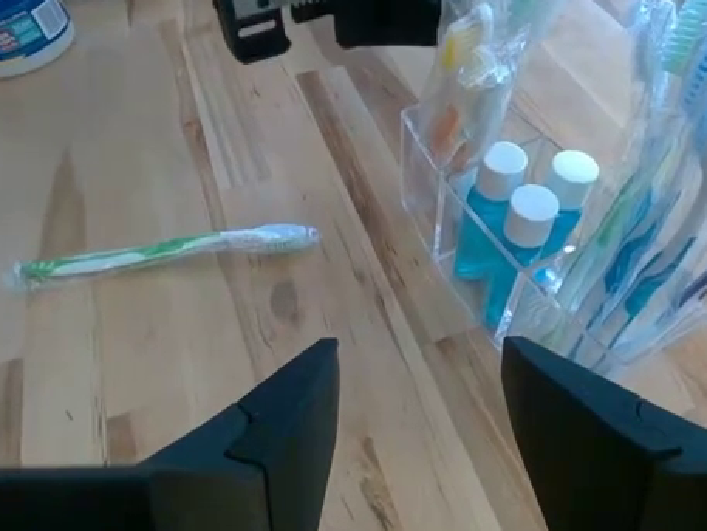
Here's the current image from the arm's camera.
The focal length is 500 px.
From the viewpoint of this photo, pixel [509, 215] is 226 millimeters away.
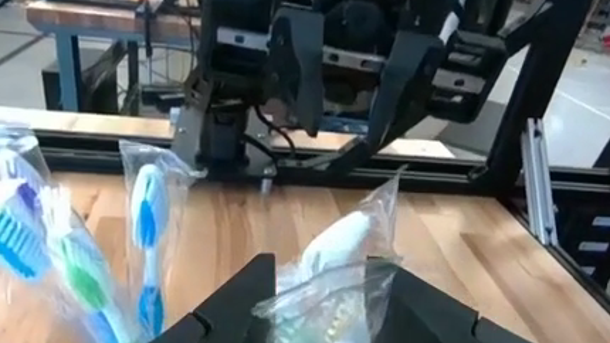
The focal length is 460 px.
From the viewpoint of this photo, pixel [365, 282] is 94 millimeters away.
